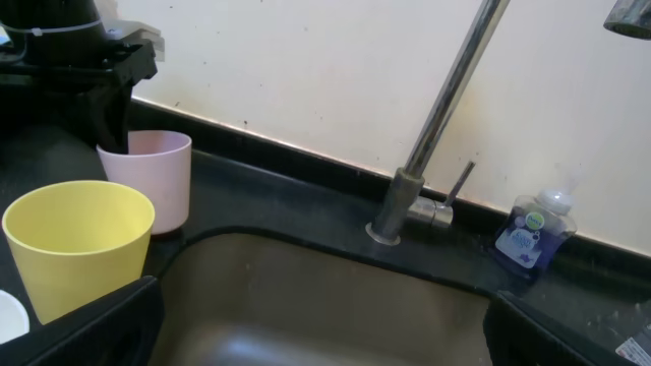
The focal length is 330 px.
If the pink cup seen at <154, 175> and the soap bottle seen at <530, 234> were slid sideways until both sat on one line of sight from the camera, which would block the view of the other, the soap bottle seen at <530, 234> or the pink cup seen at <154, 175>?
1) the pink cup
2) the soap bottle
1
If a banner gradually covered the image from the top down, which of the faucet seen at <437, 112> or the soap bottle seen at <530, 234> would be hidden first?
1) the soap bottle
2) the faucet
2
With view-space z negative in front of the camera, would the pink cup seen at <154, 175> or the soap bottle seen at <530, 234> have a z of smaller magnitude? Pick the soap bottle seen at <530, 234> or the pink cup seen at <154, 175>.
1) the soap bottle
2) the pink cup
2
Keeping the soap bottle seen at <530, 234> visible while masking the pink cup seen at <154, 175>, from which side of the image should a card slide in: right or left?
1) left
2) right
1
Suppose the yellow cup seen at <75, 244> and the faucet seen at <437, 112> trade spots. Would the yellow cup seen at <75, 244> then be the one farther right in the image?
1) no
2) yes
2
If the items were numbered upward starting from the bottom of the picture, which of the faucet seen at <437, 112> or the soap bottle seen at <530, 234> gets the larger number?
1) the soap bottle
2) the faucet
2
